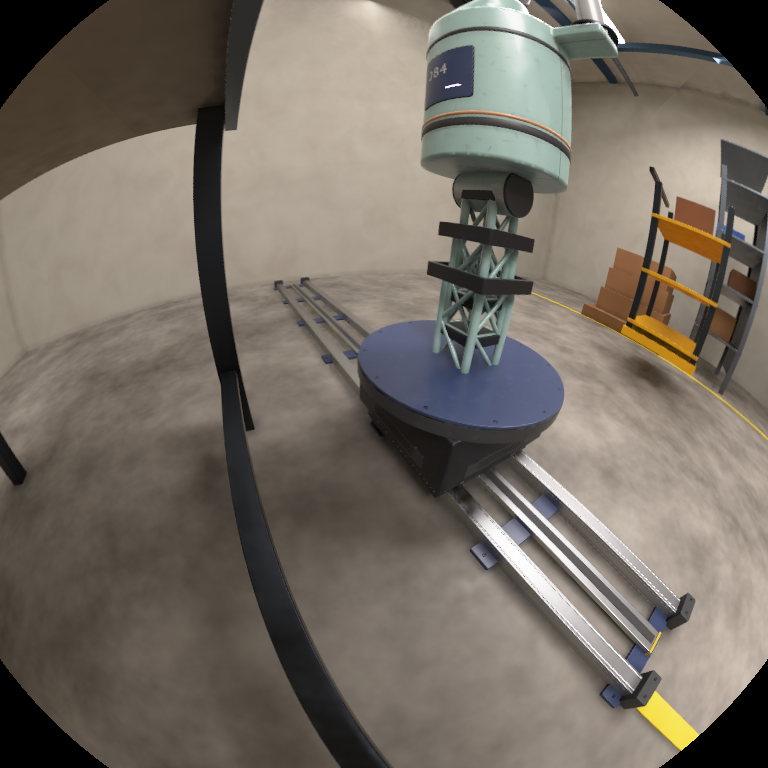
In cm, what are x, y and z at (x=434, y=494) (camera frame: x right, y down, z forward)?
(10.8, 23.6, 57.0)

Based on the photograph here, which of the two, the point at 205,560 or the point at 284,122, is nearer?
the point at 205,560

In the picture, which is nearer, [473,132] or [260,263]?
[473,132]

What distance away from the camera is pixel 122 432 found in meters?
0.653

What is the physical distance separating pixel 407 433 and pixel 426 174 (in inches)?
114.26

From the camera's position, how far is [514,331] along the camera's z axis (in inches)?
62.80

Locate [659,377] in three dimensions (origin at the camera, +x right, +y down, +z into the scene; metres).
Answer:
(1.865, -0.044, 1.285)

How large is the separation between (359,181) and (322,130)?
612mm

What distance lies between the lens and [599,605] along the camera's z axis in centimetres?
32.9

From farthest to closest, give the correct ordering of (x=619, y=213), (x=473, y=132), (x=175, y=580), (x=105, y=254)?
1. (x=619, y=213)
2. (x=105, y=254)
3. (x=175, y=580)
4. (x=473, y=132)

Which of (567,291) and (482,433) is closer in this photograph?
(482,433)

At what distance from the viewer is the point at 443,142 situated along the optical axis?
1.094 ft

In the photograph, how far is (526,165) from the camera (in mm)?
299

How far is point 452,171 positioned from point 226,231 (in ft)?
7.069

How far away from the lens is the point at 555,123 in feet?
0.833

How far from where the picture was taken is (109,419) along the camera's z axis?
2.257 feet

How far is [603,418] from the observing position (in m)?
0.889

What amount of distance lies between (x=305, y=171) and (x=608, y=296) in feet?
9.836

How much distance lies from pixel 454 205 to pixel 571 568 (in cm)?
333.3

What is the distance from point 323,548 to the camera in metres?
0.486

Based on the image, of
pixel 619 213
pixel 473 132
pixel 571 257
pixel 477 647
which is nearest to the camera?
pixel 473 132

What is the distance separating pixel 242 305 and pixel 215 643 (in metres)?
1.880

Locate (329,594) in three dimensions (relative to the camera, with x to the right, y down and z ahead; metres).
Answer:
(-0.097, 0.376, 0.406)
